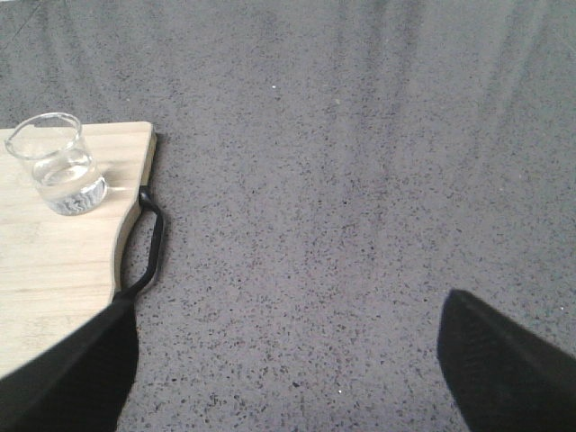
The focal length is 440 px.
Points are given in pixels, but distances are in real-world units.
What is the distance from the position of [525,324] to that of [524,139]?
19.6 cm

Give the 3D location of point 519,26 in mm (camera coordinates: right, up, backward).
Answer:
(286, 226, -557)

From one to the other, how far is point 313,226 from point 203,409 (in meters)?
0.152

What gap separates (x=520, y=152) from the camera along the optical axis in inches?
15.70

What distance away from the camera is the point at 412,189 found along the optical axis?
37.0cm

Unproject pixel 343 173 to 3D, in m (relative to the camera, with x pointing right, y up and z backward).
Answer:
(0.045, 0.029, -0.386)

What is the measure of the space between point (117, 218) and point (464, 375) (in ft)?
0.941

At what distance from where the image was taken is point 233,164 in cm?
39.7

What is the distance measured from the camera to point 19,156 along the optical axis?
0.295 meters

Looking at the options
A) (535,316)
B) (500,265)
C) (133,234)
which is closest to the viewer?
(535,316)

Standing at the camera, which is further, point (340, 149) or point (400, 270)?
point (340, 149)

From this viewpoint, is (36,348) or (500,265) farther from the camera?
(500,265)

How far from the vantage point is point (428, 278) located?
0.311 meters

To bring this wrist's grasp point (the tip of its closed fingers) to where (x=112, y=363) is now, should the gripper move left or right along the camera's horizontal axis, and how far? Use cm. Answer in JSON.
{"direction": "left", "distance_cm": 4.0}

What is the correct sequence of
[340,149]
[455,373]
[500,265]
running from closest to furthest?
[455,373], [500,265], [340,149]

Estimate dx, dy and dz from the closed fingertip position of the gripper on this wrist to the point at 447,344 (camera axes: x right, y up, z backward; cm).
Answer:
(3.8, -0.3, 0.6)

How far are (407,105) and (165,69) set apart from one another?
10.83 inches

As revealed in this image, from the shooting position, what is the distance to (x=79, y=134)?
0.318 m

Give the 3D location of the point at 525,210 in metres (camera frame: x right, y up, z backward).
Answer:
(0.185, -0.003, -0.352)

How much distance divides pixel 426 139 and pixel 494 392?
1.151ft

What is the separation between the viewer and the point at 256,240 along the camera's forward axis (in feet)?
1.105

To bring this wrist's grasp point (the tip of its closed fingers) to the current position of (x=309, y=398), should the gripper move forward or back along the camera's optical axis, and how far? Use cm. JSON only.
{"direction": "forward", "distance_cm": 14.1}

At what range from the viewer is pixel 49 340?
26.6 centimetres

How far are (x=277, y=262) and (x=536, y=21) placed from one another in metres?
0.489

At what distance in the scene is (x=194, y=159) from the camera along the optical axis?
40.2 centimetres

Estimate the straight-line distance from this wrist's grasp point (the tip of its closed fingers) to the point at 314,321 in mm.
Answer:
179
